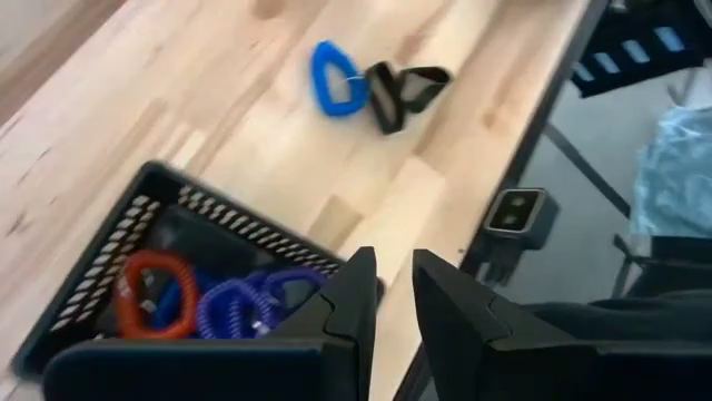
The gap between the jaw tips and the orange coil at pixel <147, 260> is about 17.2 centimetres.
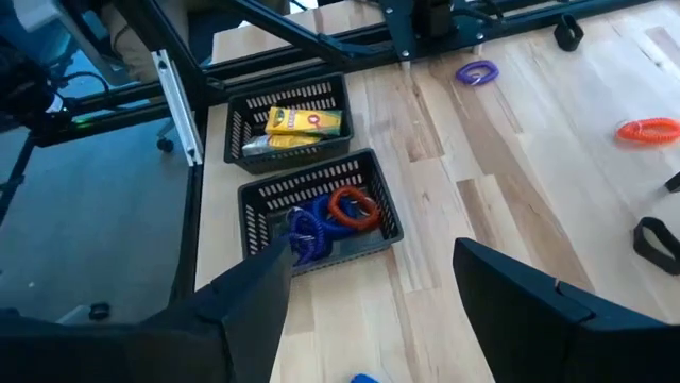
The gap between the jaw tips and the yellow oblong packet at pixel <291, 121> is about 36.3 centimetres.
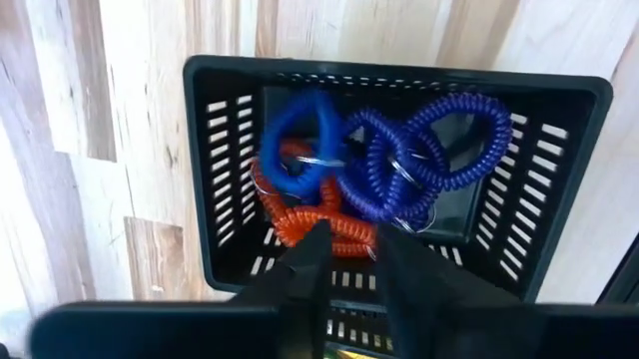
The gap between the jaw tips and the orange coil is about 6.0 centimetres.
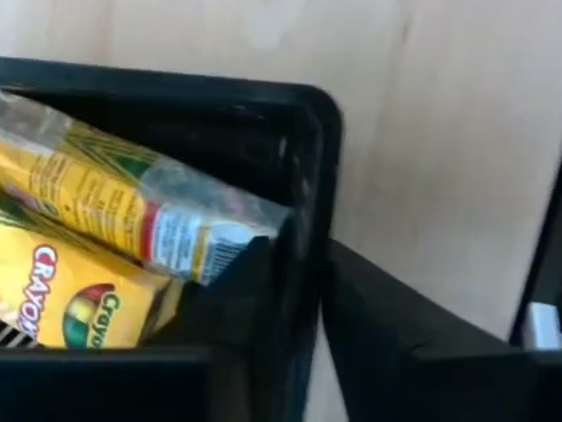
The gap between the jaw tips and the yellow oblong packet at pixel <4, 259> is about 8.5 centimetres.
